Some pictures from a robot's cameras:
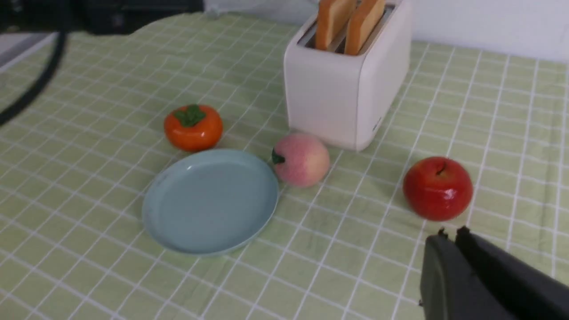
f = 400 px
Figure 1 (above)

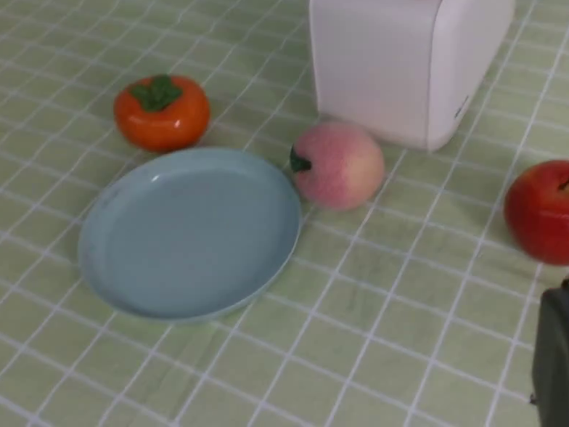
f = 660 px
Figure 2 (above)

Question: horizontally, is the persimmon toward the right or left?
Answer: Left

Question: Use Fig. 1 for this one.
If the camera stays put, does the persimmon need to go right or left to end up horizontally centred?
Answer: Right

